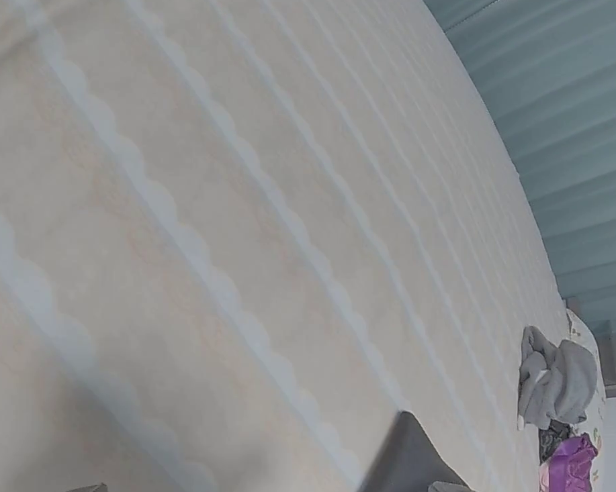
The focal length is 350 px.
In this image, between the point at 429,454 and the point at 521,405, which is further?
the point at 521,405

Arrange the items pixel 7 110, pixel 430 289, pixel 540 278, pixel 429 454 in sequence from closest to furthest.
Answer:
pixel 7 110 → pixel 429 454 → pixel 430 289 → pixel 540 278

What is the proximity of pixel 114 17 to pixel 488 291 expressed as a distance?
537 mm

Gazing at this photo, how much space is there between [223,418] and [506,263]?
64.3 centimetres

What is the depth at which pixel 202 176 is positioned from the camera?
198 mm

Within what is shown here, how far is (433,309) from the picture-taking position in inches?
13.58

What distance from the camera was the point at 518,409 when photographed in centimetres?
47.7

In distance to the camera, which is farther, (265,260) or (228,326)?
(265,260)

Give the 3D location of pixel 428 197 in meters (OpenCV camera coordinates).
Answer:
(0.144, -0.061, 0.419)

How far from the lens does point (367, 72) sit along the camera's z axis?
0.422 metres

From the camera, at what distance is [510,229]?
75.3cm

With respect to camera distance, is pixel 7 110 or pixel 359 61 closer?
pixel 7 110

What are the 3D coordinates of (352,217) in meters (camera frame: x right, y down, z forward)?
(0.036, -0.024, 0.289)

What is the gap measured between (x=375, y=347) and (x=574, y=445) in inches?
26.34

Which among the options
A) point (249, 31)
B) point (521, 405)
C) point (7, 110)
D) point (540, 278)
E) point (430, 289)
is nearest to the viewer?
point (7, 110)

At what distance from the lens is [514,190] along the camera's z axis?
968 mm

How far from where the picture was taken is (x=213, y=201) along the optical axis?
197mm

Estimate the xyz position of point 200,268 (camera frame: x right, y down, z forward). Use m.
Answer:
(-0.056, 0.010, 0.176)

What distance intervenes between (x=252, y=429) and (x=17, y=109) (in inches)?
7.96

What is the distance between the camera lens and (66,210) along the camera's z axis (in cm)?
13.6

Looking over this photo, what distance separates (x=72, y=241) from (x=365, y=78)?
381mm

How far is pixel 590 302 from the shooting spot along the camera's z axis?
147.0 centimetres

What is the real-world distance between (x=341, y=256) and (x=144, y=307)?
0.154 metres
